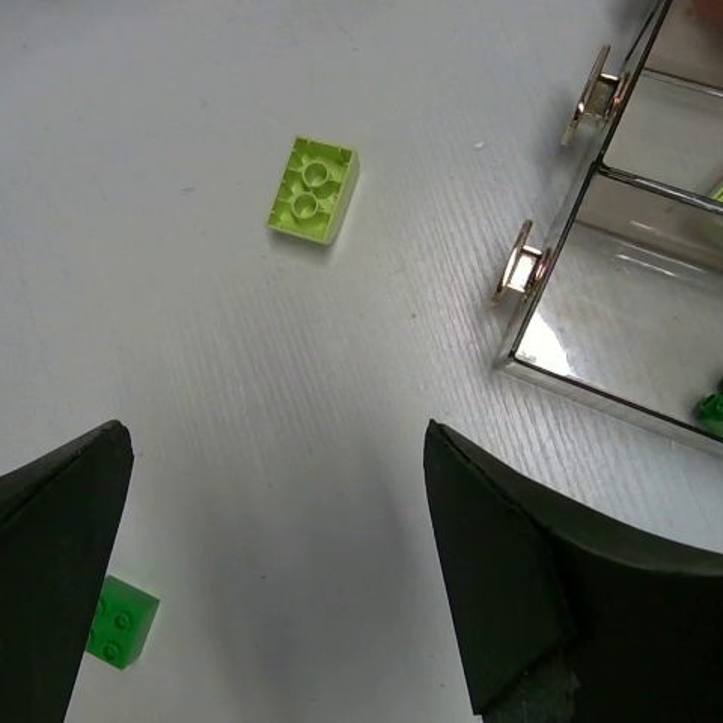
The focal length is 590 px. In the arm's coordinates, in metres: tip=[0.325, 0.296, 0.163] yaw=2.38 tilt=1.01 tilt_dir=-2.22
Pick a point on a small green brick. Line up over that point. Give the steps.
Small green brick: pixel (125, 609)
Where the gripper would land: (343, 437)
Offset right in the picture ~ -0.110 m
Offset up in the picture ~ -0.087 m
Picture right, in the arm's axes = (cos(yaw), sin(yaw)) = (cos(2.38), sin(2.38)) = (-0.724, 0.690)
Picture up, in the arm's axes = (-sin(yaw), cos(yaw)) = (-0.690, -0.724)
Move = offset right * picture right + offset up * picture up = -0.110 * (-0.724, 0.690) + (-0.087) * (-0.690, -0.724) = (0.140, -0.013) m
Goal = tip + move = (0.325, 0.296) + (0.140, -0.013) = (0.465, 0.283) m
Length of the move = sqrt(0.140**2 + (-0.013)**2) = 0.141 m
Lined up before the move (within 0.02 m)? 0.141 >= 0.02, so no
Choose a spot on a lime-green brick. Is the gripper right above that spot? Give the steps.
Lime-green brick: pixel (320, 176)
Where the gripper would land: (343, 437)
Offset right in the picture ~ -0.010 m
Offset up in the picture ~ 0.129 m
Picture right, in the arm's axes = (cos(yaw), sin(yaw)) = (cos(2.38), sin(2.38)) = (-0.724, 0.690)
Picture up, in the arm's axes = (-sin(yaw), cos(yaw)) = (-0.690, -0.724)
Move = offset right * picture right + offset up * picture up = -0.010 * (-0.724, 0.690) + 0.129 * (-0.690, -0.724) = (-0.082, -0.100) m
Goal = tip + move = (0.325, 0.296) + (-0.082, -0.100) = (0.243, 0.196) m
Length of the move = sqrt((-0.082)**2 + (-0.100)**2) = 0.129 m
Lined up (within 0.02 m)? 0.129 >= 0.02, so no
